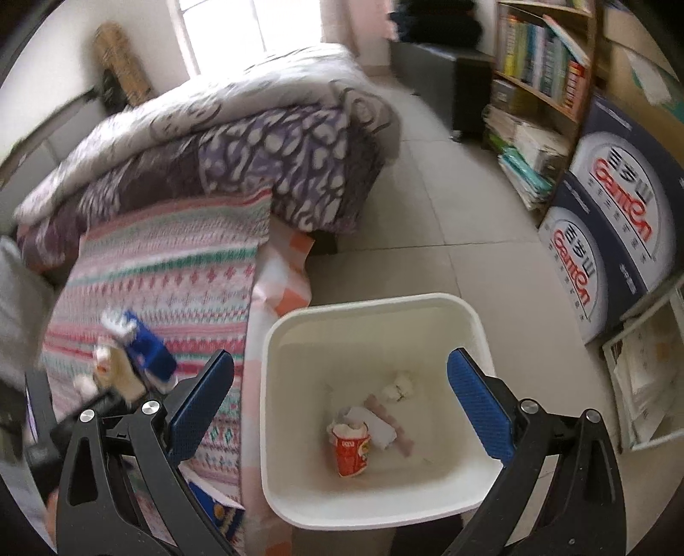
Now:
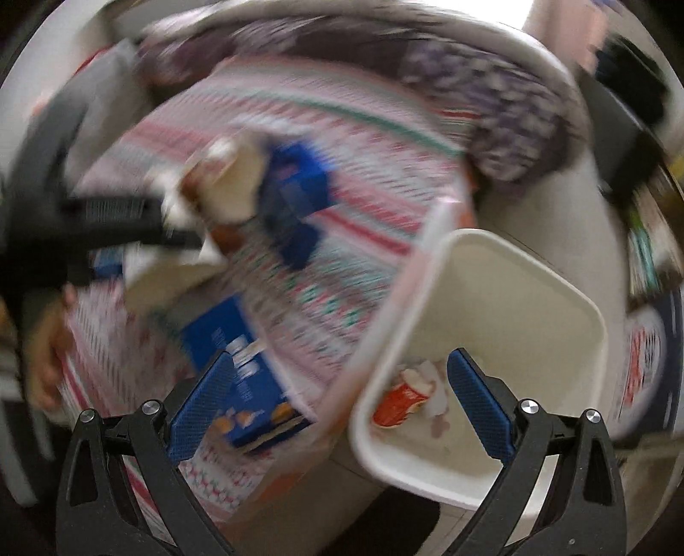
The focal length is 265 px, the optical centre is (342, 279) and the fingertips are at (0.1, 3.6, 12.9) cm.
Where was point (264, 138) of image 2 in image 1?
[117, 341]
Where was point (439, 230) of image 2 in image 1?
[259, 335]
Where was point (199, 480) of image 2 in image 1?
out of view
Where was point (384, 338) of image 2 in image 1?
[254, 440]
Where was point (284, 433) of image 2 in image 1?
[232, 522]
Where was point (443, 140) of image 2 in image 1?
[242, 244]
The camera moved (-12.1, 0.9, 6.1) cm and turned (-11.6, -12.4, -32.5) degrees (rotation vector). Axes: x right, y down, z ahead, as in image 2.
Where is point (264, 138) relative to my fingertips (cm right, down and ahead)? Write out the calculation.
Match in image 1: (117, 341)
Lens distortion: too large to triangulate
Depth by eye ~ 18.7 cm
Right of the camera ~ -6.3 cm
Down from the camera ~ -11.5 cm
Offset = (right, down, depth) - fingertips = (-6.3, -11.5, 18.7) - (0.1, 3.6, 12.9) = (-6.4, -15.1, 5.8) cm
Between the fingers? no
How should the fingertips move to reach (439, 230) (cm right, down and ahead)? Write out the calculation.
Match in image 1: (259, 335)
Lens distortion: too large to triangulate
Depth by eye ~ 22.0 cm
Right of the camera ~ 8.6 cm
Down from the camera ~ -4.3 cm
Offset = (right, down, depth) - fingertips = (8.6, -4.3, 22.0) - (0.1, 3.6, 12.9) = (8.5, -7.9, 9.1) cm
Between the fingers? no
